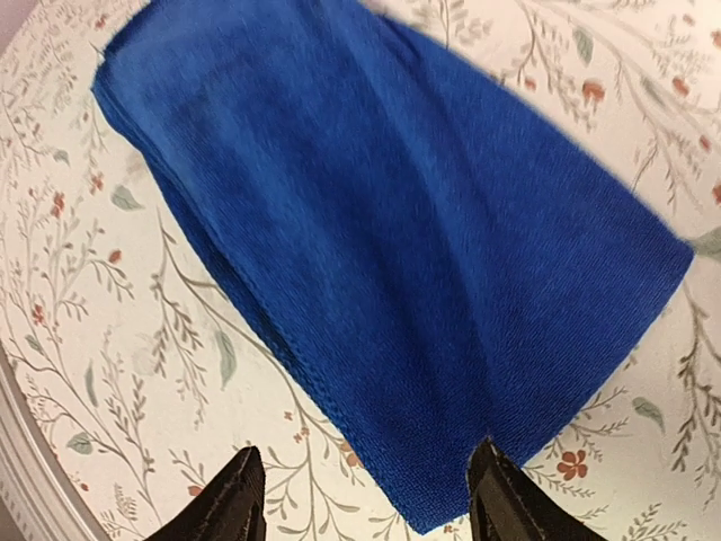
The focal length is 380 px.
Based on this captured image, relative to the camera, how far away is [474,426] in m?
0.125

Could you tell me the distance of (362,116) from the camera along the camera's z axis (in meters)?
0.147

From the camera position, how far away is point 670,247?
11.5 centimetres

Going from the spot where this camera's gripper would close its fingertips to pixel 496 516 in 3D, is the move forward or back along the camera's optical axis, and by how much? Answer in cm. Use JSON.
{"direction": "back", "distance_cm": 2.2}

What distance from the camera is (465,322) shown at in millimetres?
132

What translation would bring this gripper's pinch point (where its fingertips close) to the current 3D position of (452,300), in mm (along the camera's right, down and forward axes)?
(30, -41, 40)

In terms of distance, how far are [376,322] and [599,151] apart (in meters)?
0.117

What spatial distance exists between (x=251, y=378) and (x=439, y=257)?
0.309 ft

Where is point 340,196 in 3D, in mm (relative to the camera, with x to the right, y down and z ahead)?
(-8, -27, 144)

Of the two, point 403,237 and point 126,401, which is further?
point 126,401

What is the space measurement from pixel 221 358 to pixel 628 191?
0.185 metres

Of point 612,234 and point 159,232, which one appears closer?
point 612,234

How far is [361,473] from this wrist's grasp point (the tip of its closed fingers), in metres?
0.059

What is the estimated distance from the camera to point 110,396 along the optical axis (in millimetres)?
176

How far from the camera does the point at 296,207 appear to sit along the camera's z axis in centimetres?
14.7

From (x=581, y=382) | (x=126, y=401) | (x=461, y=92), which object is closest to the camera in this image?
(x=581, y=382)

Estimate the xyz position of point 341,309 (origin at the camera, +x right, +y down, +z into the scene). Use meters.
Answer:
(-0.008, 0.015, 0.140)

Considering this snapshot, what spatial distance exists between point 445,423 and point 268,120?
140 millimetres

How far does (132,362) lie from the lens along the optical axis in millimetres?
174

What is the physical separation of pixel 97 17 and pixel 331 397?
35.3cm

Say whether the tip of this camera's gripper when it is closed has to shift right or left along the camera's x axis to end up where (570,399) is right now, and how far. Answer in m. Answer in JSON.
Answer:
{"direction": "right", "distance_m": 0.073}

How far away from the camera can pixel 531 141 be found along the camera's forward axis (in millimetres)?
134

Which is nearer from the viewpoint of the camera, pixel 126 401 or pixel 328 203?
pixel 328 203

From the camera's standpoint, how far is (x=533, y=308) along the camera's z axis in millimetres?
126

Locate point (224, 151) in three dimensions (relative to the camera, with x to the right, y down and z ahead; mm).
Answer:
(-60, -51, 156)

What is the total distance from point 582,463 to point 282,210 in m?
0.160

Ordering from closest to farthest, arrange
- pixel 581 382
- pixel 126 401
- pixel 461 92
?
pixel 581 382 < pixel 461 92 < pixel 126 401
